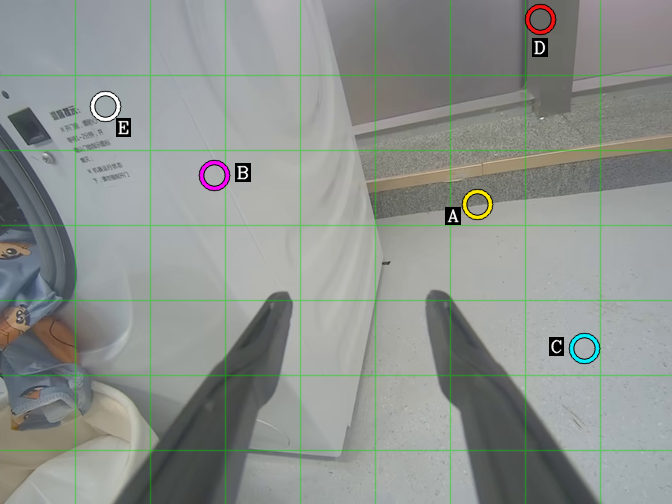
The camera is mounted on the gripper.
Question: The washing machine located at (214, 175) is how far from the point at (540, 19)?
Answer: 36.9 inches

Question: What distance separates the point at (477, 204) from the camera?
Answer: 33.0 inches

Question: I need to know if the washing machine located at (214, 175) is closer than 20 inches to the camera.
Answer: yes

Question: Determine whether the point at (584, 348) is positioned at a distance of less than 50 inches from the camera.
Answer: yes

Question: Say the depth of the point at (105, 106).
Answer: 7.6 inches

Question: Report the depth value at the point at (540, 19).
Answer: 30.9 inches

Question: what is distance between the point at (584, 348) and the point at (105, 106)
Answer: 24.6 inches

